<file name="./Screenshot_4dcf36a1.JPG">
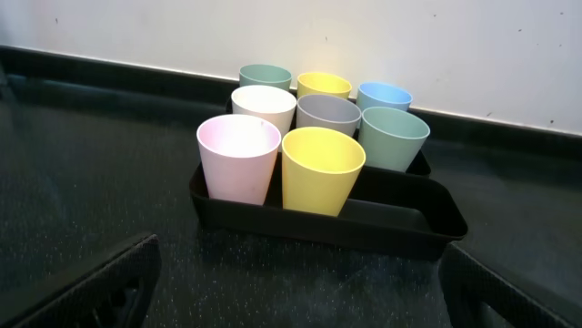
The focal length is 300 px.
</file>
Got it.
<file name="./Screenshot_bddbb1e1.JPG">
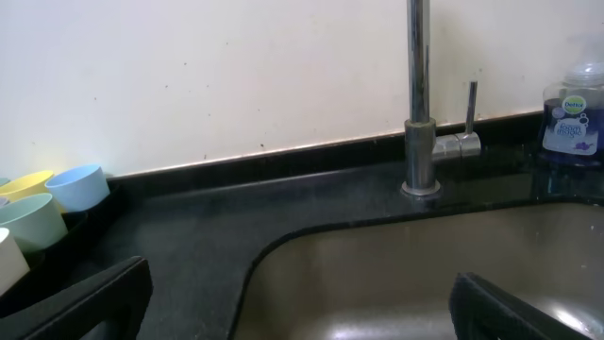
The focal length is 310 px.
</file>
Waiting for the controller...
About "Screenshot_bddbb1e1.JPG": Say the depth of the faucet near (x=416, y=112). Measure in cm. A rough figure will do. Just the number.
36

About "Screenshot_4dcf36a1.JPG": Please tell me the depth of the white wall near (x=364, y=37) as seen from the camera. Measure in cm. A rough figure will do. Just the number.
43

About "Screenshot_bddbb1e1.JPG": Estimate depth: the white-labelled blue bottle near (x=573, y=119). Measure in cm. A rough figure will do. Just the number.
38

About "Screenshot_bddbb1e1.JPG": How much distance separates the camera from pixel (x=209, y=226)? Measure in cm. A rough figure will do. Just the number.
44

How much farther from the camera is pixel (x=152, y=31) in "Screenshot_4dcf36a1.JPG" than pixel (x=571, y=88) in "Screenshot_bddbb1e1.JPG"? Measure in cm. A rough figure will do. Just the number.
7

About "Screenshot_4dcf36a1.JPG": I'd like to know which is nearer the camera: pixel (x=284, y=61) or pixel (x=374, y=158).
pixel (x=374, y=158)

